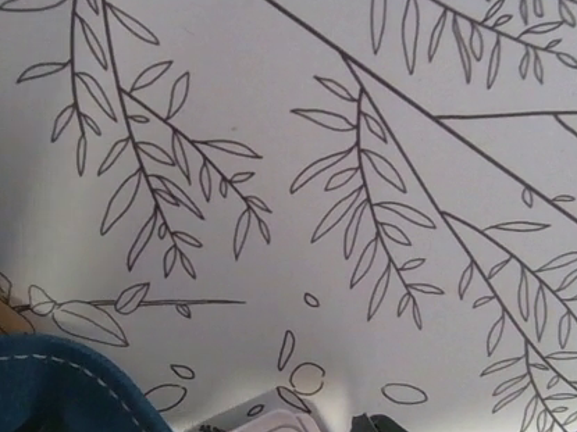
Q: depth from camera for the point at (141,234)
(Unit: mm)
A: 82 millimeters.
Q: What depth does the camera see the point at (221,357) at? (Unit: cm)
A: 9.1 centimeters.
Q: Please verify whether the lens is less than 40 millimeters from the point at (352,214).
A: No.
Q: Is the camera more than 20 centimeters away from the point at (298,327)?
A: No.
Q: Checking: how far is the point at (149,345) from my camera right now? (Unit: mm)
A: 88 millimeters.
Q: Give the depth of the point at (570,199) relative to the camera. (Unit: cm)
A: 9.2 centimeters.
